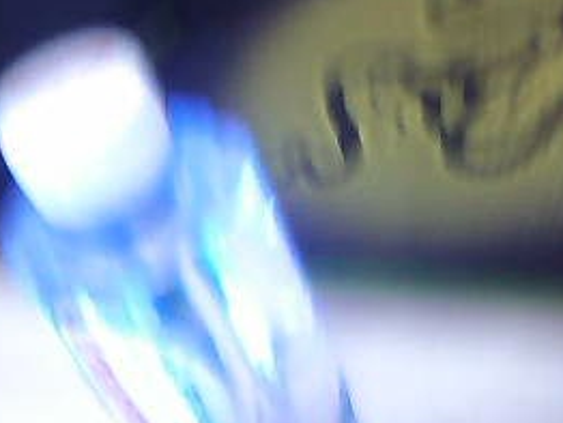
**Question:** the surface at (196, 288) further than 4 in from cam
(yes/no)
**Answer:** yes

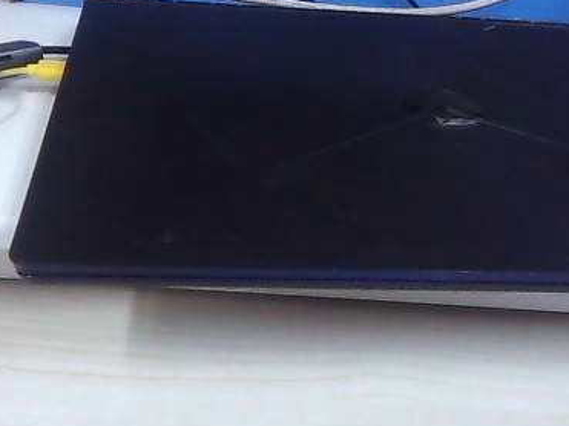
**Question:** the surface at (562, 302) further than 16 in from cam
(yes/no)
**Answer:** no

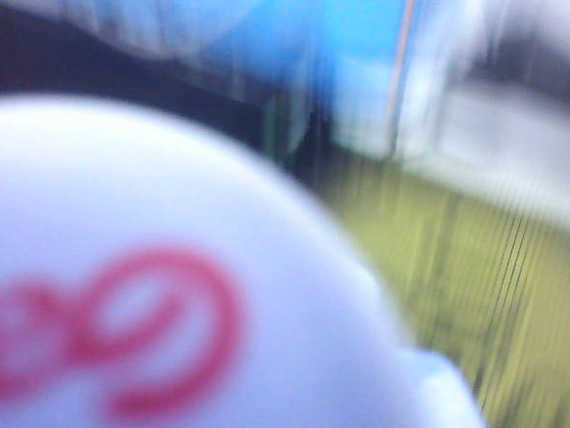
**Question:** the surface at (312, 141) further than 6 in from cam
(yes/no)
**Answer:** yes

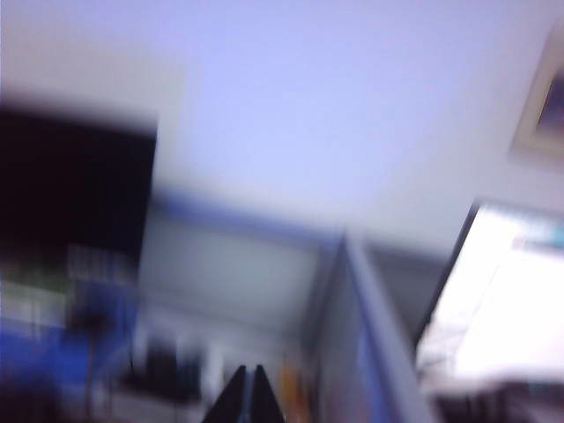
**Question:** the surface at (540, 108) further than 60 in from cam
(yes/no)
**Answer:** no

